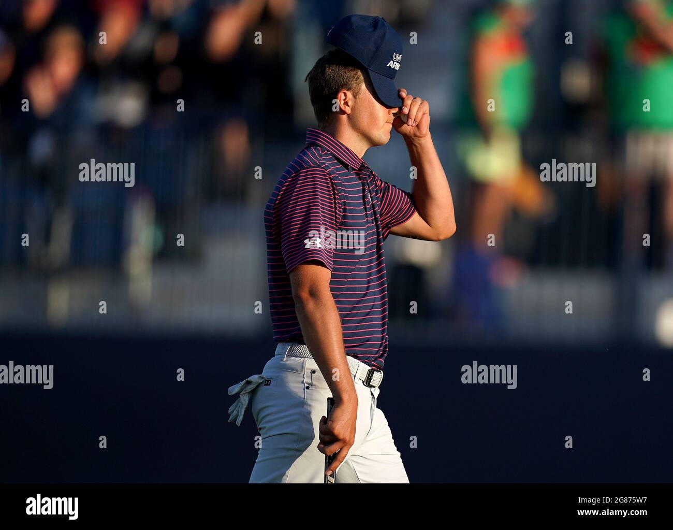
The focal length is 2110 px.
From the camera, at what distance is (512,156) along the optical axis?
12.8 meters

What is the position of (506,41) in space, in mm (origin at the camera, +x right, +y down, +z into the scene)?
(1059, -1390, 13164)

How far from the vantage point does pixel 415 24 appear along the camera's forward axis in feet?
43.5

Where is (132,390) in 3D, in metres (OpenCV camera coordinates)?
(-1.22, 0.76, 12.69)

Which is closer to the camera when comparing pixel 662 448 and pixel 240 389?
pixel 240 389

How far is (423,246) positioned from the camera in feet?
41.9

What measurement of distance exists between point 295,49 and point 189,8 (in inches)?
32.3

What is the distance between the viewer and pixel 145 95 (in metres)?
13.4

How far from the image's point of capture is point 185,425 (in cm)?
1232

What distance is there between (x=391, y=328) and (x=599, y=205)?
1460 millimetres

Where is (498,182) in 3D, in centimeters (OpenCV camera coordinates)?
(98, -50, 1273)

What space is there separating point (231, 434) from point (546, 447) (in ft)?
5.90

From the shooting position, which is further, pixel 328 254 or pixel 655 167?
pixel 655 167

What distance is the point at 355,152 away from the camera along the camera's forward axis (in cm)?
647

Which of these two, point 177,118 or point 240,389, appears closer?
point 240,389

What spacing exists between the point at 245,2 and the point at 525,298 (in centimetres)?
266

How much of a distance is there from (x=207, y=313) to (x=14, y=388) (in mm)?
1294

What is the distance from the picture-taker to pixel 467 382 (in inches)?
489

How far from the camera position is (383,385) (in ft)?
40.2

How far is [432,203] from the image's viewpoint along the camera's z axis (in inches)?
280

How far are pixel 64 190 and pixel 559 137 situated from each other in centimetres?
317
